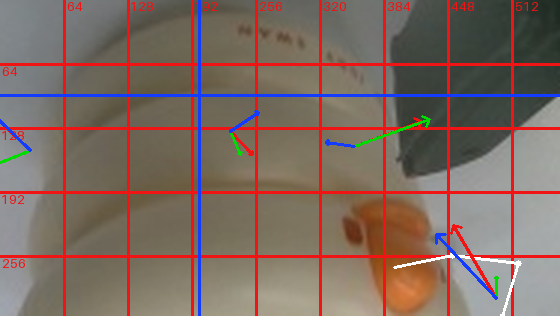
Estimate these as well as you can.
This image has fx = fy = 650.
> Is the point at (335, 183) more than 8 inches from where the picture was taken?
Nope.
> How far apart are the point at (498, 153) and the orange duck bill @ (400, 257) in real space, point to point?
5.0 inches or so.
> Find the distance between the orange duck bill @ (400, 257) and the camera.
It's 4.6 inches away.
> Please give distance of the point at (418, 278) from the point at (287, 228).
About 1.0 inches apart.
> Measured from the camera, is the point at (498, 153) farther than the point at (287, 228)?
Yep.
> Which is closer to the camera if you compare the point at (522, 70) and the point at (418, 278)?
That's the point at (522, 70).
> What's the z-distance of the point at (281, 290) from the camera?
Depth: 4.3 inches.
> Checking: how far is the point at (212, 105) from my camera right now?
Roughly 5.5 inches.
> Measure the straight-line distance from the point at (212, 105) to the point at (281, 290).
roughly 1.8 inches
